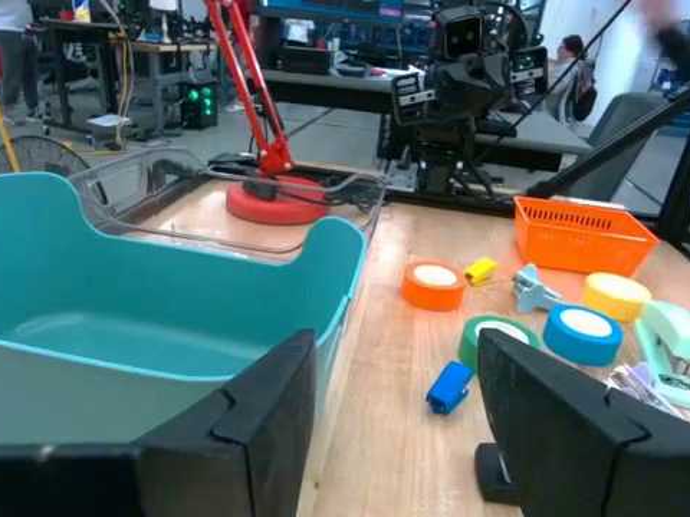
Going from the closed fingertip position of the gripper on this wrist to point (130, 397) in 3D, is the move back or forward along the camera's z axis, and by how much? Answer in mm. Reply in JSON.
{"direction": "forward", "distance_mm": 48}

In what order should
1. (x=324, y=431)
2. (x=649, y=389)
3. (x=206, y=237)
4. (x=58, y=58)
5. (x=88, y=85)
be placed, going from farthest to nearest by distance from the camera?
(x=88, y=85) → (x=58, y=58) → (x=206, y=237) → (x=649, y=389) → (x=324, y=431)

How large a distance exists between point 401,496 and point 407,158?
67.2cm

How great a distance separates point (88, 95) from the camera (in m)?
4.430

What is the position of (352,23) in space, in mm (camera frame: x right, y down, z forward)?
(22, -637, 1265)

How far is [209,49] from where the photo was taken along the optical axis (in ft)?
15.399

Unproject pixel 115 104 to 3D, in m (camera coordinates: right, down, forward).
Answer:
(-2.033, -1.370, 4.150)

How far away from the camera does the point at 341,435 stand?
297mm

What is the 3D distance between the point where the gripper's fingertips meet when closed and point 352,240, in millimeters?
178

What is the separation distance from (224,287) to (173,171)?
428mm

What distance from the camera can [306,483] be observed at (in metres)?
0.264

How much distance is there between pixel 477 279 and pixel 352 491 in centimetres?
29.6

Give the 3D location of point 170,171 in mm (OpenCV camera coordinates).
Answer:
(-263, -131, 706)

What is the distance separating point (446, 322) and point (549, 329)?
0.297ft

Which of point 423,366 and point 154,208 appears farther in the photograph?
point 154,208

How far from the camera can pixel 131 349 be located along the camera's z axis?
0.352 meters

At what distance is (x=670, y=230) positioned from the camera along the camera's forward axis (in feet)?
2.237

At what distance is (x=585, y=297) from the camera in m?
0.480

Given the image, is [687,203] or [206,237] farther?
[687,203]

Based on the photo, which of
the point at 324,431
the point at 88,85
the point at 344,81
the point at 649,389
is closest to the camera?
the point at 324,431

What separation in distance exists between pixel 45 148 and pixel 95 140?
214.2cm

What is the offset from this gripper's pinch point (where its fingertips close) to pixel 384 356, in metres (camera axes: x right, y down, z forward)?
(0.020, 0.060, 0.267)

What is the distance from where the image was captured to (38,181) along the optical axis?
333 millimetres

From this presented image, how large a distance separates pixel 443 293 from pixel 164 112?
447.8cm

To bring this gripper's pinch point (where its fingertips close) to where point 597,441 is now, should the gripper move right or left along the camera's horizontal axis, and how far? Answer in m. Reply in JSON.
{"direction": "right", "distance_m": 0.022}

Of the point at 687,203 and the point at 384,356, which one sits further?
the point at 687,203

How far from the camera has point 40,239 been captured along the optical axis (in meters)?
0.344
